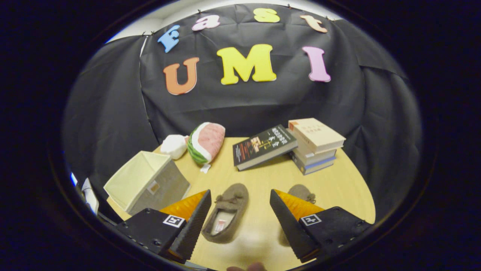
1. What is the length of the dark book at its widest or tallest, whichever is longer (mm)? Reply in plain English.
258 millimetres.
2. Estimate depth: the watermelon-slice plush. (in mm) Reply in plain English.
About 498 millimetres.
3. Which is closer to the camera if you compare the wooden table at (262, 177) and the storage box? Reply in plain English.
I'd say the storage box.
